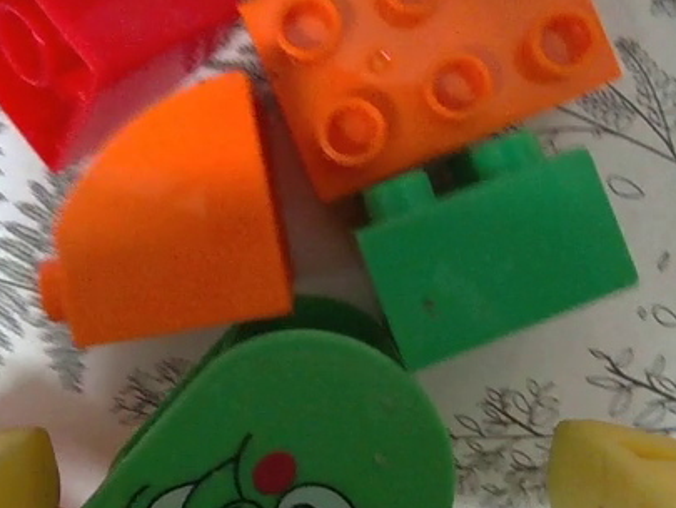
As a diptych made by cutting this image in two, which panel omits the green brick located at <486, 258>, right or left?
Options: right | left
left

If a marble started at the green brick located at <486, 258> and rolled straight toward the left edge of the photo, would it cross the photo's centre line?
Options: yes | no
yes

